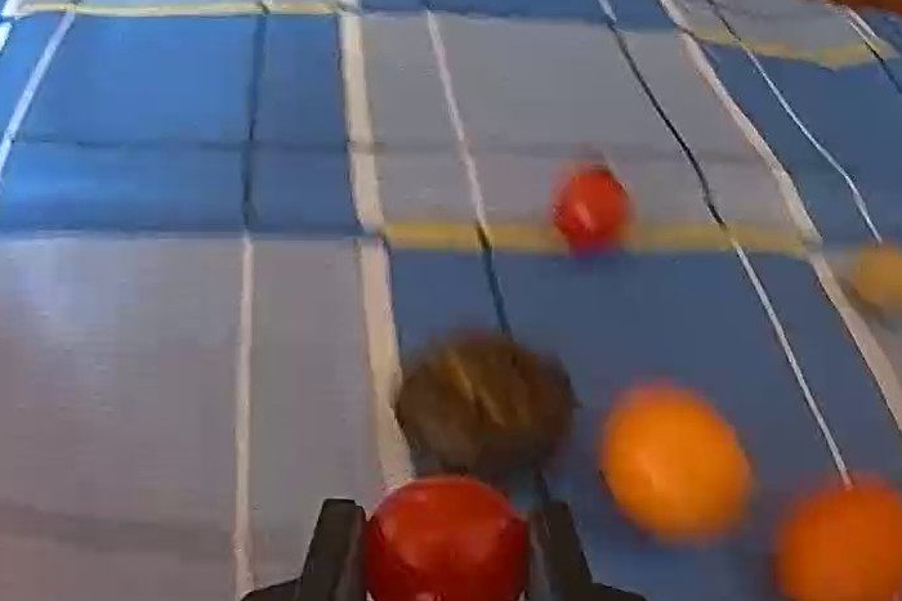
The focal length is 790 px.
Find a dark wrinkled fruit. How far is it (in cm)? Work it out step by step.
Pixel: (486, 409)
Edge pixels: (399, 389), (570, 420)
Apparent span = sqrt((570 - 399)^2 + (420 - 389)^2) = 174 px
Real span ≈ 4.5 cm
Distance = focal length * real span / apparent span = 790 * 4.5 / 174 = 20.4 cm
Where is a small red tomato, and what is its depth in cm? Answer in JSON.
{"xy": [443, 548], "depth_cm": 10.8}
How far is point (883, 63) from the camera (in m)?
0.40
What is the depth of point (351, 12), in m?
0.36
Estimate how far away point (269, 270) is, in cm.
24.4
